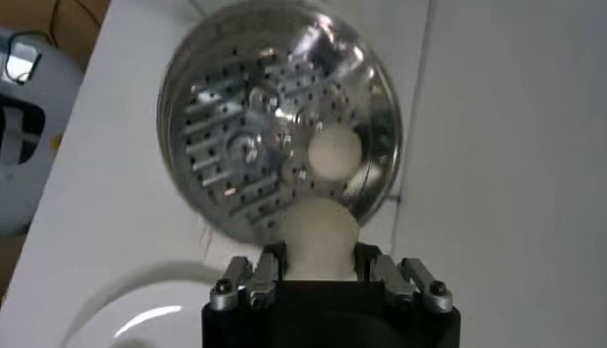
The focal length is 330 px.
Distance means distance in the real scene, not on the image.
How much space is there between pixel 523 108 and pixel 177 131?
463 millimetres

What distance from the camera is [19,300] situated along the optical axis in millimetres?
451

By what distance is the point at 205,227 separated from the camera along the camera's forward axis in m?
0.54

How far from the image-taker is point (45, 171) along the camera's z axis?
943mm

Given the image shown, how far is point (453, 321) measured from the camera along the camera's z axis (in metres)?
0.14

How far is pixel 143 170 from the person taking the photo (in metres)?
0.52

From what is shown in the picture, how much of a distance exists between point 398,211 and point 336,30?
0.38m

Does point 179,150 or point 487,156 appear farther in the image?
point 487,156

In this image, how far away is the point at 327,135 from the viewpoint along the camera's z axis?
0.43 m

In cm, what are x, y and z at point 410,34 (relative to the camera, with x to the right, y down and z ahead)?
(23.3, -30.6, 71.3)

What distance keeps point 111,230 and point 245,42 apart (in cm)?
34.3

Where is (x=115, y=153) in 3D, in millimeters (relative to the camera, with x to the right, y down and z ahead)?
(-293, -32, 510)

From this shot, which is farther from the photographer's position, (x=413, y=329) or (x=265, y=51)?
(x=265, y=51)

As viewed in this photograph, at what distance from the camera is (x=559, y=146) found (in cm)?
39.0

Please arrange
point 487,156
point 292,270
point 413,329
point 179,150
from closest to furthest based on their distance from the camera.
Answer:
point 413,329, point 292,270, point 179,150, point 487,156

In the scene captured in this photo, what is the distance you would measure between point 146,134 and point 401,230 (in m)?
0.49

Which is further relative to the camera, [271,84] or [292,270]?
[271,84]

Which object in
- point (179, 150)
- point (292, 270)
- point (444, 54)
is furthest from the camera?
point (444, 54)

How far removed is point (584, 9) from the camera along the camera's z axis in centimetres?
40.5

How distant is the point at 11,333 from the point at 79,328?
0.08m

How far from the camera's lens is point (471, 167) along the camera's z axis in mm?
515

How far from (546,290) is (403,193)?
32.0 centimetres

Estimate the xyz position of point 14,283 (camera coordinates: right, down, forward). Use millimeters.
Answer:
(-401, 152, 451)
